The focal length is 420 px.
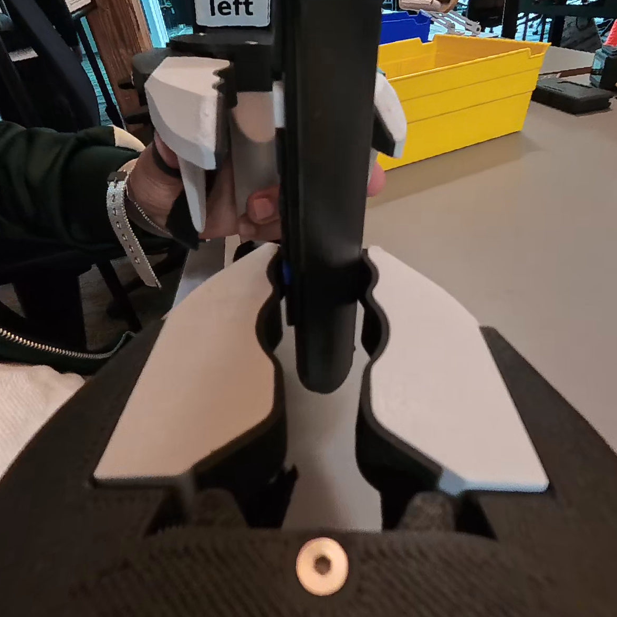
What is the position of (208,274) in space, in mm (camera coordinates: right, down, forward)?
(-83, -32, 359)

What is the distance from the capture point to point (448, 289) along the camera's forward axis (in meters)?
0.31

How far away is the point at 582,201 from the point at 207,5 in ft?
1.18

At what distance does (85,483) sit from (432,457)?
2.08 inches

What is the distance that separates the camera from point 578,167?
1.421 feet

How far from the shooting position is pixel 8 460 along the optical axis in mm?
209

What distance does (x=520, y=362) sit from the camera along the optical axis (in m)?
0.09

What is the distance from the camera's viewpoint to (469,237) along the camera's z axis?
1.168ft

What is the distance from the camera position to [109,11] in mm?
1498

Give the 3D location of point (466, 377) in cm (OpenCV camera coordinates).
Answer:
(3.1, 1.3, 8.3)

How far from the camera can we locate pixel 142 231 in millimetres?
293

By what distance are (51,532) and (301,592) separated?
0.115 ft

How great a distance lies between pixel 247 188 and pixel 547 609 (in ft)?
0.64

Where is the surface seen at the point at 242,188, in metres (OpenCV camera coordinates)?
(-0.032, -0.062, 0.211)

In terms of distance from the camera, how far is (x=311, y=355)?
0.418 feet

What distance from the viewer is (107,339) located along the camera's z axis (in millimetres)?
1441
